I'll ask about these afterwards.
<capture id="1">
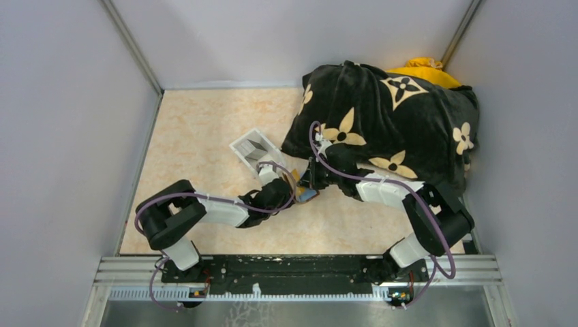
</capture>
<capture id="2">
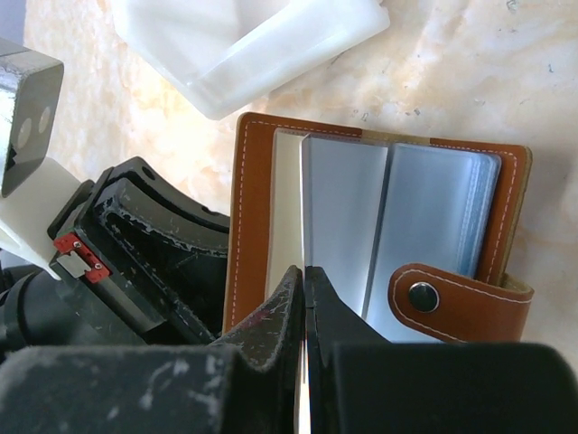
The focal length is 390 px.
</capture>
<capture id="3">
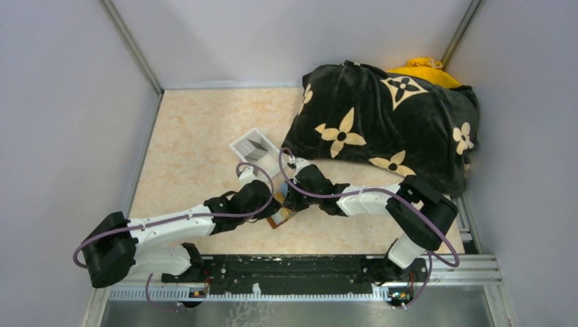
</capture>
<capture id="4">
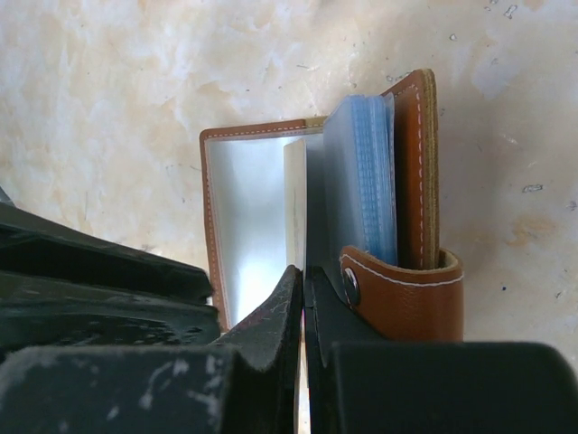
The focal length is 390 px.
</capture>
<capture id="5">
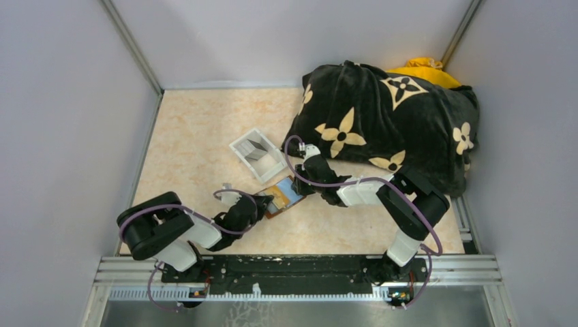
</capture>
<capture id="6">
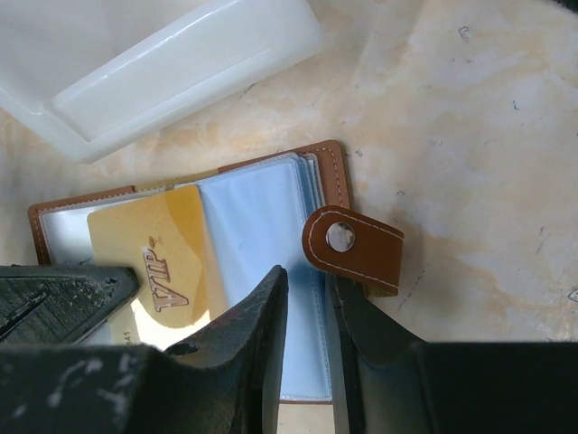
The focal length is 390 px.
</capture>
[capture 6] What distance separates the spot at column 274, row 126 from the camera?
16.5 cm
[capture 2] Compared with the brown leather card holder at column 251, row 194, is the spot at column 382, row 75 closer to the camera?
no
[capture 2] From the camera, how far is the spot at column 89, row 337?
16.0 cm
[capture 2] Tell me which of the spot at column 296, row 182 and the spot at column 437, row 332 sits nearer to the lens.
the spot at column 437, row 332
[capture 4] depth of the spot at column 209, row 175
20.3 cm
